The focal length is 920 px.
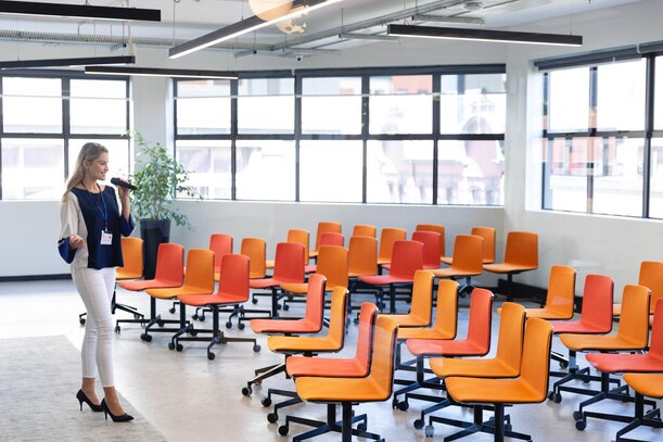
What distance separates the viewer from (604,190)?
1099cm

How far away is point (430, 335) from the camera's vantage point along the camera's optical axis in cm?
686

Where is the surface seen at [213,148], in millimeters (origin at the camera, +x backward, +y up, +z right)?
(-14177, 1125, -1830)

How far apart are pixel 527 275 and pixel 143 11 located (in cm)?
678

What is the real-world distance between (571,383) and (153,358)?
369 cm

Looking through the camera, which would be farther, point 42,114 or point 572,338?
point 42,114

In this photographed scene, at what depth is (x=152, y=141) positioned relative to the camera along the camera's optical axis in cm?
1390

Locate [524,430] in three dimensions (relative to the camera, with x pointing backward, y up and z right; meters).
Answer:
(-6.20, -1.42, 1.31)

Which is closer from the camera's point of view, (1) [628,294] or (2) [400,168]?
(1) [628,294]

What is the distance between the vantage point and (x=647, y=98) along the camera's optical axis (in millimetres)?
10243

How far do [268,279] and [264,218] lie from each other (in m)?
3.64

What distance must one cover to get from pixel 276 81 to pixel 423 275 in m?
7.17

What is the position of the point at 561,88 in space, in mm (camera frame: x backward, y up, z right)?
(-11711, 1692, 2940)

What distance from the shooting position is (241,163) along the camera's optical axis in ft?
46.1

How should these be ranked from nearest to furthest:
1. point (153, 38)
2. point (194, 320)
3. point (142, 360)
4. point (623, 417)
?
point (623, 417)
point (142, 360)
point (194, 320)
point (153, 38)

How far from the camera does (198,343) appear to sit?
9040 mm

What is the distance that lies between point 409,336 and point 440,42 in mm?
6647

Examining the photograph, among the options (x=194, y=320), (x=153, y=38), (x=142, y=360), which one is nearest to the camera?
(x=142, y=360)

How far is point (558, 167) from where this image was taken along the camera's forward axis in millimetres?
11790

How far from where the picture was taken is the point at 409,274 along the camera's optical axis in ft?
33.3

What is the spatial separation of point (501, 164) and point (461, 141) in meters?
0.65

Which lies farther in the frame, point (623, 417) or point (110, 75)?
point (110, 75)

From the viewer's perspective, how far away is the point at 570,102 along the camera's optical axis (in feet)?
37.9
